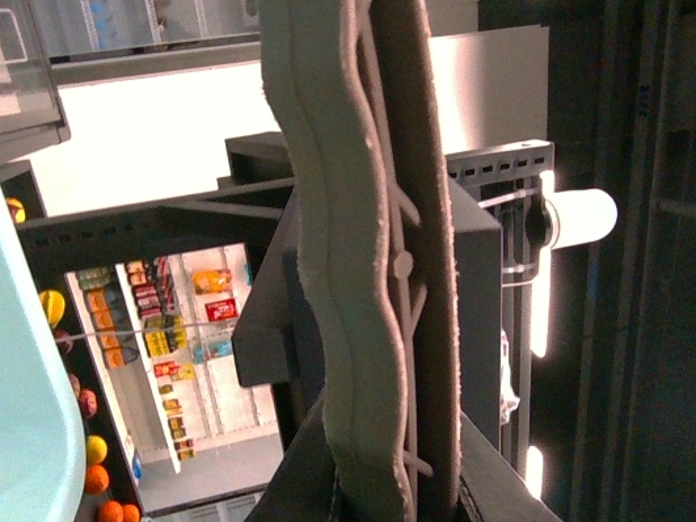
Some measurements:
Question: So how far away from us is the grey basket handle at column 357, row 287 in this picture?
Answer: About 0.063 m from the camera.

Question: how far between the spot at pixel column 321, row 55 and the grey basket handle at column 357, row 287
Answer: approx 0.027 m

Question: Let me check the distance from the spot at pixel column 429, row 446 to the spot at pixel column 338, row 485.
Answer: 0.013 m or so.

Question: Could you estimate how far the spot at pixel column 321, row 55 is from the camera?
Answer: 0.060 m or so.

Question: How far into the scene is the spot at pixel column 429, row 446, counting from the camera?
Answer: About 0.068 m.

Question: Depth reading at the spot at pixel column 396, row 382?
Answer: It's about 0.063 m away.

